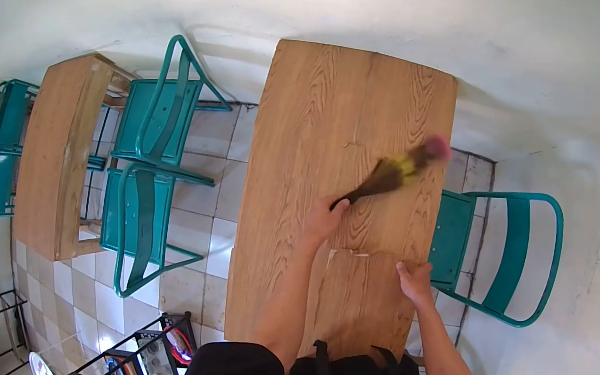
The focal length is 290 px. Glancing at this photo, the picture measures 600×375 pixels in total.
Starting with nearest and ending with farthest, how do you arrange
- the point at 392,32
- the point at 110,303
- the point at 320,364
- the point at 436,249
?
the point at 320,364 → the point at 392,32 → the point at 436,249 → the point at 110,303

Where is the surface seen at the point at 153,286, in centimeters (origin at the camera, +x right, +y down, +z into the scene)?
(-86.4, 52.0, 144.5)

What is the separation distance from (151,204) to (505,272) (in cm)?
110.3

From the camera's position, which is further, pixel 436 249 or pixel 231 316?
pixel 436 249

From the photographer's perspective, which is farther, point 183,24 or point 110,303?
point 110,303

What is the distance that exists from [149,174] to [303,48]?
0.580 metres

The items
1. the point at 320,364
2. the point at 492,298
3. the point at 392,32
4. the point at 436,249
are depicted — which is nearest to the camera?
the point at 320,364

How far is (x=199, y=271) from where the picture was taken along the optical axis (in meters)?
1.412

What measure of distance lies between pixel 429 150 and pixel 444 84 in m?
0.208

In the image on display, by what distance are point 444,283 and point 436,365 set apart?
572 mm

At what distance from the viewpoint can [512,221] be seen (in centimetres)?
66.5

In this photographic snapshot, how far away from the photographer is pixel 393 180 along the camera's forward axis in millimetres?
634

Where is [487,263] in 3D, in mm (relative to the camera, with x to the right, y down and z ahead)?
(874, 338, 1119)

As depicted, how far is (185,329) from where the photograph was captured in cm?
135.9

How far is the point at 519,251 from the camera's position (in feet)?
2.022

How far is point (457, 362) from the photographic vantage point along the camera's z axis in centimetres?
35.7

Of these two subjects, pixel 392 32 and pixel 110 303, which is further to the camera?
pixel 110 303

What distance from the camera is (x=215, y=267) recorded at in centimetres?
140.0

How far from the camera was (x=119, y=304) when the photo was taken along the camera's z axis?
1493mm

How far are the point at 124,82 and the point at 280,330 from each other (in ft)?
4.205

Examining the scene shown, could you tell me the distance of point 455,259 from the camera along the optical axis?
0.860 m

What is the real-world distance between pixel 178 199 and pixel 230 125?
1.560 feet

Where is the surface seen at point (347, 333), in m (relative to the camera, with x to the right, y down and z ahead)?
(0.108, 0.356, 0.641)
